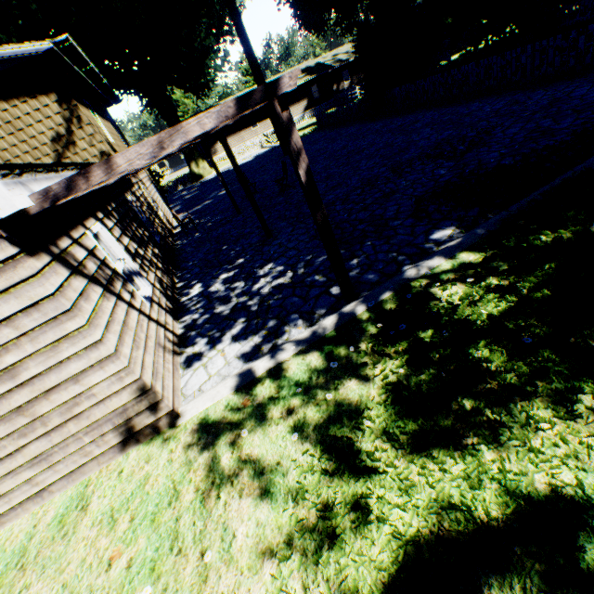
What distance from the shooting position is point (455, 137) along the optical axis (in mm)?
9773

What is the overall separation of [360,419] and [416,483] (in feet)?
2.48

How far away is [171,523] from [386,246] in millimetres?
5388

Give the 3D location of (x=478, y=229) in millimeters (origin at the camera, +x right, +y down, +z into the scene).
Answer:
(3076, -1141, 5035)

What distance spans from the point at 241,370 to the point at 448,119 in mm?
13208

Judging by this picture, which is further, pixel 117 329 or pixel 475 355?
pixel 117 329

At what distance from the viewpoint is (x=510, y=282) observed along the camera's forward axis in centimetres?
381

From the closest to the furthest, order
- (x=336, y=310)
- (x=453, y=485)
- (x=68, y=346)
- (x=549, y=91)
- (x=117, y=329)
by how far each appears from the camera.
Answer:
(x=453, y=485), (x=68, y=346), (x=117, y=329), (x=336, y=310), (x=549, y=91)

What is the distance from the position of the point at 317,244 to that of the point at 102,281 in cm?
459

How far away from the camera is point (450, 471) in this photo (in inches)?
99.7

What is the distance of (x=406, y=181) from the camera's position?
27.3 ft

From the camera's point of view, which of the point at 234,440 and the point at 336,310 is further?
the point at 336,310

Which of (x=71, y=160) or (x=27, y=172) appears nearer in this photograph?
(x=27, y=172)

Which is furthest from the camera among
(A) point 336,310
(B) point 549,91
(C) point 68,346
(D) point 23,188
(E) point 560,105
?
(B) point 549,91

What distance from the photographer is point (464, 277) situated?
4359 mm

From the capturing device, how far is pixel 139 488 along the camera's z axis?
3619 mm

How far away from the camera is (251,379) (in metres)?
4.38

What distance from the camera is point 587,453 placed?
7.46 ft

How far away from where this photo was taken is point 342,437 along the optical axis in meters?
3.09

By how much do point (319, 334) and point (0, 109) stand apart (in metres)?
12.6

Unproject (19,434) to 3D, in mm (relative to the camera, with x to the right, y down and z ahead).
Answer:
(-3309, 1646, 3547)

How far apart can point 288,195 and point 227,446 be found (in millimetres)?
10627

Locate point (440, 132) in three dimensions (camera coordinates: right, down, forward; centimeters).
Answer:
(530, -609, 1098)
